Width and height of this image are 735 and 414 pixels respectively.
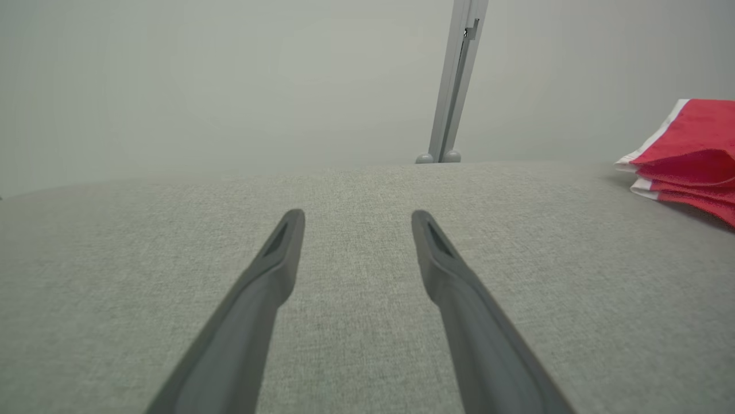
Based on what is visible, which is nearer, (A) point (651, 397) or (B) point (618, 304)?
(A) point (651, 397)

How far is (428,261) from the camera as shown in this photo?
0.281 ft

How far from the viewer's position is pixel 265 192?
264 millimetres

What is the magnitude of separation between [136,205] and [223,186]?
72 mm

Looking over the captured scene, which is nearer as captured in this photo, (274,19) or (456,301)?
(456,301)

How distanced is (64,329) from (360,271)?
0.164m

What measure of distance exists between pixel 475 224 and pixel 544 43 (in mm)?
531

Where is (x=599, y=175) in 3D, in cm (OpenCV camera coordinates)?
(25.8, -2.5, 30.8)

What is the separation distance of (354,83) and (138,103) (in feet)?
1.319

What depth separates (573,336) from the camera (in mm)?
141

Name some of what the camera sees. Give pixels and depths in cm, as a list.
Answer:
- upright metal post [456,86]: 57.4 cm
- pale wall [201,86]: 50.6 cm

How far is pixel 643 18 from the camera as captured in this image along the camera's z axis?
0.536 metres

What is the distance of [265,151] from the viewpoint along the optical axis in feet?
1.939

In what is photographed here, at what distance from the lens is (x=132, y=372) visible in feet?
0.412

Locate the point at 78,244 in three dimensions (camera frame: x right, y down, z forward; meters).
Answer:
(-0.212, 0.034, 0.199)

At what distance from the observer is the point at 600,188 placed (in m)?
0.277

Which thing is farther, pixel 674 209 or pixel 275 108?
pixel 275 108

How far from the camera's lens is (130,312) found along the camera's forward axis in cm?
15.1
